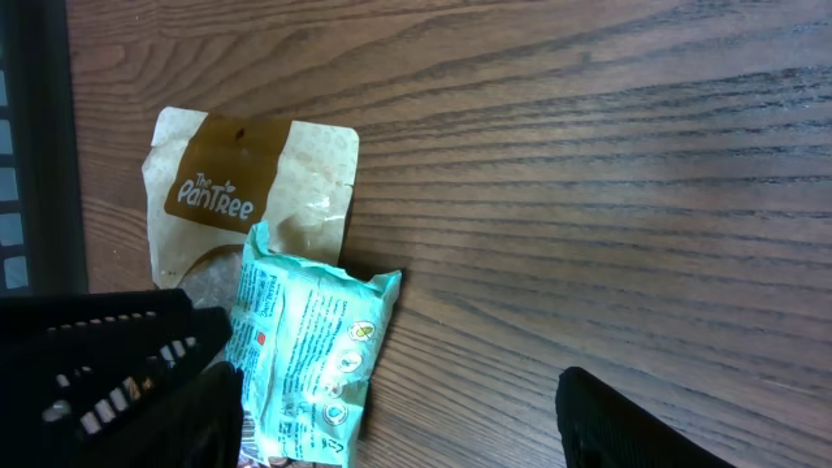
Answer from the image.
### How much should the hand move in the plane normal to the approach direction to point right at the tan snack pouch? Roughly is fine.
Approximately 10 centimeters left and 1 centimeter up.

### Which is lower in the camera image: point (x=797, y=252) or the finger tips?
In the camera image, the finger tips appear lower than point (x=797, y=252).

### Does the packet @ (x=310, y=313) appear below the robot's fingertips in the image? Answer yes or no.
No.

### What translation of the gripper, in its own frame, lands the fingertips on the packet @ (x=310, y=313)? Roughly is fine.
Move 5 centimeters left, 4 centimeters down and 8 centimeters forward.

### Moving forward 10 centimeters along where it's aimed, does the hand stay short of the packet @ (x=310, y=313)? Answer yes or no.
No

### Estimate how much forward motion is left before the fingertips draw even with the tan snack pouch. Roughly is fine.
15 centimeters along the approach axis.

